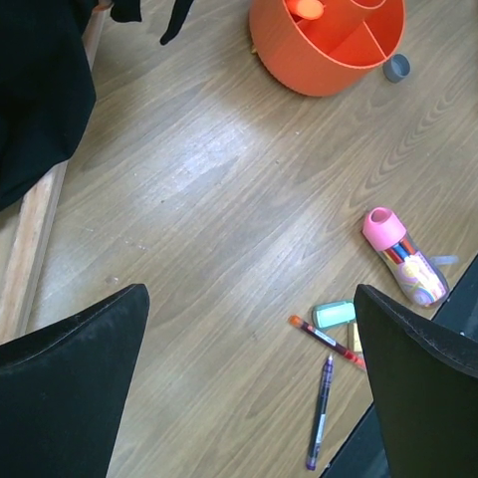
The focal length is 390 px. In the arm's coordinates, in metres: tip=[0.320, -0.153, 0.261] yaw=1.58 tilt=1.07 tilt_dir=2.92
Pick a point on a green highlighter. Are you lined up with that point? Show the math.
Green highlighter: pixel (334, 314)
Going straight down, the gripper lands at: (159, 298)
Gap right in the image ≈ 0.186 m
Gap up in the image ≈ -0.016 m
Image right, in the arm's axes = (cos(yaw), sin(yaw)) = (cos(1.58), sin(1.58)) = (-0.009, 1.000)
Image up, in the arm's axes = (-sin(yaw), cos(yaw)) = (-1.000, -0.009)
Move = gap right * image right + gap up * image up = 0.186 * (-0.009, 1.000) + (-0.016) * (-1.000, -0.009) = (0.014, 0.186) m
New position = tip + move = (0.320, -0.153) + (0.014, 0.186) = (0.334, 0.033) m
Length of the move = sqrt(0.014^2 + 0.186^2) = 0.187 m
Lined up (within 0.02 m)? 0.187 >= 0.02, so no
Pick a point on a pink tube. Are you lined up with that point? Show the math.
Pink tube: pixel (403, 261)
Going straight down, the gripper lands at: (159, 298)
Gap right in the image ≈ 0.266 m
Gap up in the image ≈ 0.044 m
Image right, in the arm's axes = (cos(yaw), sin(yaw)) = (cos(1.58), sin(1.58)) = (-0.009, 1.000)
Image up, in the arm's axes = (-sin(yaw), cos(yaw)) = (-1.000, -0.009)
Move = gap right * image right + gap up * image up = 0.266 * (-0.009, 1.000) + 0.044 * (-1.000, -0.009) = (-0.046, 0.266) m
New position = tip + move = (0.320, -0.153) + (-0.046, 0.266) = (0.274, 0.113) m
Length of the move = sqrt((-0.046)^2 + 0.266^2) = 0.270 m
Lined up (within 0.02 m)? 0.270 >= 0.02, so no
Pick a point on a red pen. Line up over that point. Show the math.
Red pen: pixel (324, 339)
Going straight down, the gripper lands at: (159, 298)
Gap right in the image ≈ 0.176 m
Gap up in the image ≈ -0.043 m
Image right, in the arm's axes = (cos(yaw), sin(yaw)) = (cos(1.58), sin(1.58)) = (-0.009, 1.000)
Image up, in the arm's axes = (-sin(yaw), cos(yaw)) = (-1.000, -0.009)
Move = gap right * image right + gap up * image up = 0.176 * (-0.009, 1.000) + (-0.043) * (-1.000, -0.009) = (0.041, 0.176) m
New position = tip + move = (0.320, -0.153) + (0.041, 0.176) = (0.361, 0.023) m
Length of the move = sqrt(0.041^2 + 0.176^2) = 0.181 m
Lined up to begin with (within 0.02 m)? 0.181 >= 0.02, so no
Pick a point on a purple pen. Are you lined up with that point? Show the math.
Purple pen: pixel (321, 410)
Going straight down, the gripper lands at: (159, 298)
Gap right in the image ≈ 0.173 m
Gap up in the image ≈ -0.119 m
Image right, in the arm's axes = (cos(yaw), sin(yaw)) = (cos(1.58), sin(1.58)) = (-0.009, 1.000)
Image up, in the arm's axes = (-sin(yaw), cos(yaw)) = (-1.000, -0.009)
Move = gap right * image right + gap up * image up = 0.173 * (-0.009, 1.000) + (-0.119) * (-1.000, -0.009) = (0.117, 0.174) m
New position = tip + move = (0.320, -0.153) + (0.117, 0.174) = (0.437, 0.021) m
Length of the move = sqrt(0.117^2 + 0.174^2) = 0.210 m
Lined up (within 0.02 m)? 0.210 >= 0.02, so no
